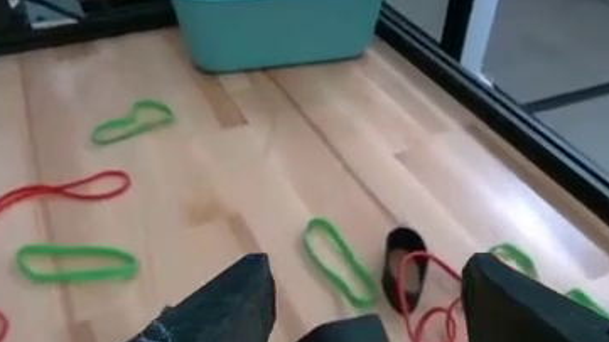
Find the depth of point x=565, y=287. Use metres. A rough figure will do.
Approximately 0.33 m.
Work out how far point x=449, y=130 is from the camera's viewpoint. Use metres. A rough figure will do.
Approximately 0.46 m.
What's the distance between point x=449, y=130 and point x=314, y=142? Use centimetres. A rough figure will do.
Approximately 11 cm.
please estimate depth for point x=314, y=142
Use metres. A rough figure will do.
Approximately 0.44 m.
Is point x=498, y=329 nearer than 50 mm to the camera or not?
No.
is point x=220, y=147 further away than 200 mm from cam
Yes.
